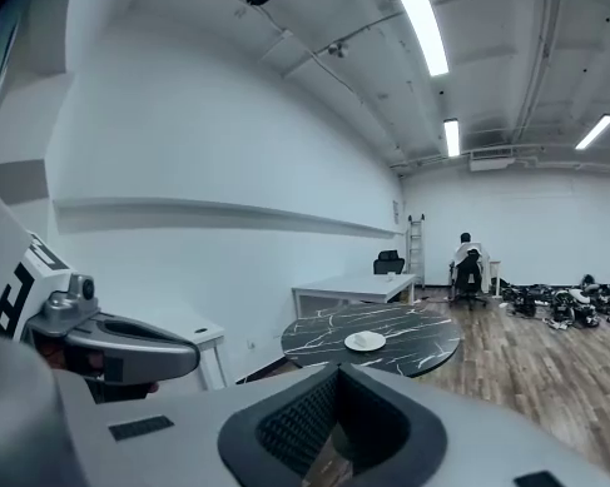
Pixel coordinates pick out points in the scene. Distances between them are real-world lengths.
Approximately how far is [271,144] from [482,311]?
355.6 centimetres

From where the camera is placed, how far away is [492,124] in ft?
7.17

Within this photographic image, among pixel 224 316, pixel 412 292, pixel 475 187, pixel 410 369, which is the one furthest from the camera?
pixel 475 187

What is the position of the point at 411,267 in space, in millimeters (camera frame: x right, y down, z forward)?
(2594, 545, 4134)

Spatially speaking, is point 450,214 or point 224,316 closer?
point 224,316

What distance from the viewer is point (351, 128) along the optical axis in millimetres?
2836

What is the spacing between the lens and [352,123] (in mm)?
2751

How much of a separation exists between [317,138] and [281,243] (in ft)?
4.54

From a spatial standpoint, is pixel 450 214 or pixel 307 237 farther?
pixel 450 214

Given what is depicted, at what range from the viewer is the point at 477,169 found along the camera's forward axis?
311.5cm

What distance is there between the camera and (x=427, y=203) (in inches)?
156.64

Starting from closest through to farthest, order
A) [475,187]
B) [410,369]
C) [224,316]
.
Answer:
[410,369] < [224,316] < [475,187]

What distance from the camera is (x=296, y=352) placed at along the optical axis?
0.62 meters

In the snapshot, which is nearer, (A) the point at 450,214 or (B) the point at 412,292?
(B) the point at 412,292

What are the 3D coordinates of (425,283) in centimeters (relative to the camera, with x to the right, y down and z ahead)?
(286.9, 92.1, 388.5)

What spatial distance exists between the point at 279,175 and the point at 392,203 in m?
2.94

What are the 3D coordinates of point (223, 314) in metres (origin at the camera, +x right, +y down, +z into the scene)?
(-0.649, 0.536, 1.392)

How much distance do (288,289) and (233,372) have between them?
0.90 meters

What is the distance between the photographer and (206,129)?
1322mm

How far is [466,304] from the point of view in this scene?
2.35m

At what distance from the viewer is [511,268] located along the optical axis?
8.309 feet

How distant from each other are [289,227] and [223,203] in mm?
719

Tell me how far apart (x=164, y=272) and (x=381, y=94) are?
128.60 inches
